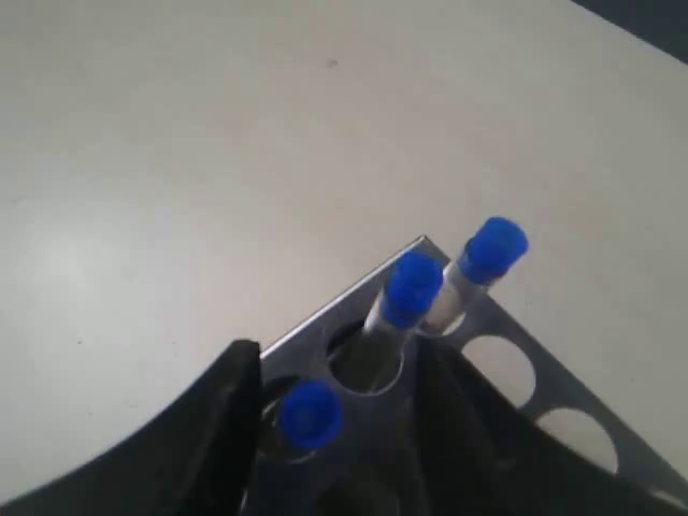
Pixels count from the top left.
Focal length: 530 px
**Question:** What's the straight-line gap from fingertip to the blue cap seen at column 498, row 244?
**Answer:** 5.0 cm.

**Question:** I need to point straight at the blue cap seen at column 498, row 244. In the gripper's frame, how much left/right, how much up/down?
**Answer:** Right by 3.9 cm; up by 2.4 cm.

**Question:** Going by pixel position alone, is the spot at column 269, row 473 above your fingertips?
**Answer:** No.

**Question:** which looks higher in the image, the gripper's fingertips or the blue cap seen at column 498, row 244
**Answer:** The blue cap seen at column 498, row 244.

